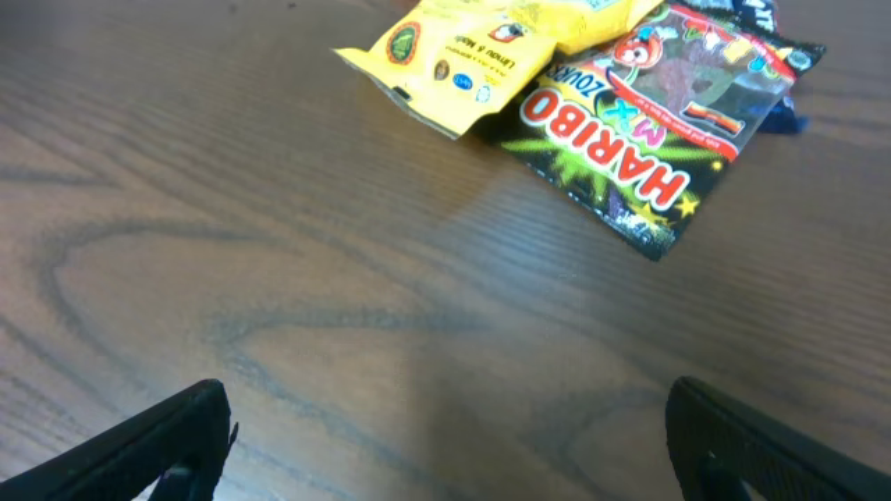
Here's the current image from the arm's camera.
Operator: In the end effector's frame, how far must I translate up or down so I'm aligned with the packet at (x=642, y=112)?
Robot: 38 mm up
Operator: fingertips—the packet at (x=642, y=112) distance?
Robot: 206 mm
